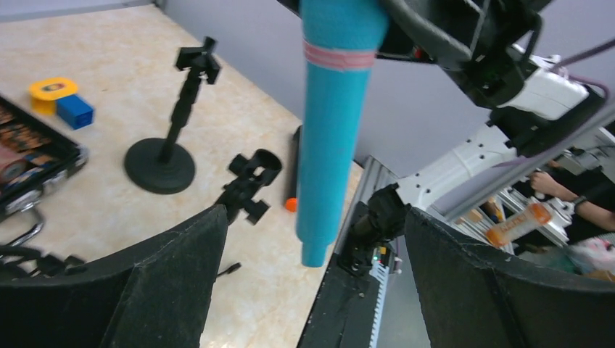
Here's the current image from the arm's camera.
[request] How far ahead of the fingertips is the round-base stand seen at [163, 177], measured along the gripper's pointing direction?
[A] 13.3 centimetres [B] 23.2 centimetres
[reply] B
[request] How far left or right should I steer the arm to line up with the round-base stand?
[A] 23.6 centimetres left [B] 23.6 centimetres right
[reply] A
